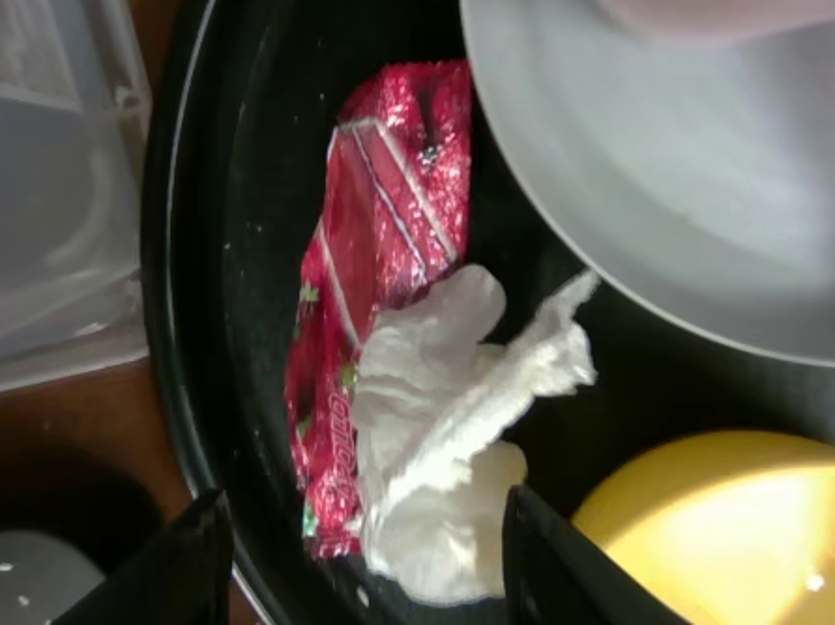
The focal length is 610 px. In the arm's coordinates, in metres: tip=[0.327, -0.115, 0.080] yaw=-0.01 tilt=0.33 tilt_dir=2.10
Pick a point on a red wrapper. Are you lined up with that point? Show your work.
Red wrapper: pixel (390, 238)
Spot straight below the gripper: (407, 403)
Offset right in the picture ≈ -0.006 m
Offset up in the picture ≈ 0.039 m
Picture right, in the arm's axes = (cos(yaw), sin(yaw)) = (cos(-0.01), sin(-0.01)) = (1.000, -0.010)
Picture up, in the arm's axes = (-sin(yaw), cos(yaw)) = (0.010, 1.000)
Move = offset right * picture right + offset up * picture up = -0.006 * (1.000, -0.010) + 0.039 * (0.010, 1.000) = (-0.006, 0.039) m
Target = tip + move = (0.327, -0.115) + (-0.006, 0.039) = (0.321, -0.076) m
Distance to move = sqrt((-0.006)^2 + 0.039^2) = 0.039 m
Lined up (within 0.02 m)? 0.039 >= 0.02, so no
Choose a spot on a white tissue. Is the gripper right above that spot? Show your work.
White tissue: pixel (448, 388)
Spot straight below the gripper: (407, 403)
Offset right in the picture ≈ 0.010 m
Offset up in the picture ≈ 0.003 m
Picture right, in the arm's axes = (cos(yaw), sin(yaw)) = (cos(-0.01), sin(-0.01)) = (1.000, -0.010)
Picture up, in the arm's axes = (-sin(yaw), cos(yaw)) = (0.010, 1.000)
Move = offset right * picture right + offset up * picture up = 0.010 * (1.000, -0.010) + 0.003 * (0.010, 1.000) = (0.010, 0.003) m
Target = tip + move = (0.327, -0.115) + (0.010, 0.003) = (0.337, -0.112) m
Distance to move = sqrt(0.010^2 + 0.003^2) = 0.010 m
Lined up (within 0.02 m)? 0.010 < 0.02, so yes
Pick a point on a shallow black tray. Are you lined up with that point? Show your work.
Shallow black tray: pixel (289, 32)
Spot straight below the gripper: (407, 403)
Offset right in the picture ≈ -0.037 m
Offset up in the picture ≈ 0.094 m
Picture right, in the arm's axes = (cos(yaw), sin(yaw)) = (cos(-0.01), sin(-0.01)) = (1.000, -0.010)
Picture up, in the arm's axes = (-sin(yaw), cos(yaw)) = (0.010, 1.000)
Move = offset right * picture right + offset up * picture up = -0.037 * (1.000, -0.010) + 0.094 * (0.010, 1.000) = (-0.036, 0.094) m
Target = tip + move = (0.327, -0.115) + (-0.036, 0.094) = (0.291, -0.021) m
Distance to move = sqrt((-0.036)^2 + 0.094^2) = 0.101 m
Lined up (within 0.02 m)? 0.101 >= 0.02, so no
